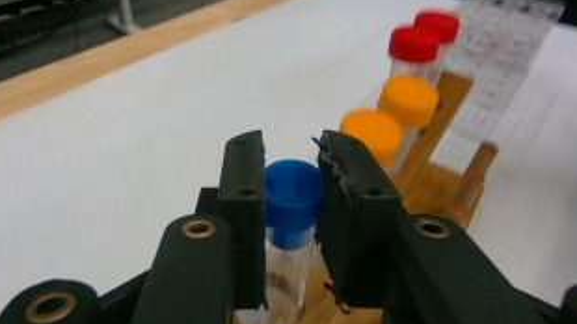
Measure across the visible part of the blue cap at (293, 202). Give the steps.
Actual span ≈ 2.1 cm
Endpoints: (293, 161), (293, 248)
Span in the image = 248 − 161 = 87 px
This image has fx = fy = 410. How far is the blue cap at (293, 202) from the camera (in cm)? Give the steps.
Depth = focal length × actual span / span in the image = 410 × 2.1 / 87 = 9.9 cm
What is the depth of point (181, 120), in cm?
34.6
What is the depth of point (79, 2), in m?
2.13
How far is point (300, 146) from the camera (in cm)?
32.5
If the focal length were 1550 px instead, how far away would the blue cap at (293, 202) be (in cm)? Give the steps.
Depth = focal length × actual span / span in the image = 1550 × 2.1 / 87 = 37.4 cm
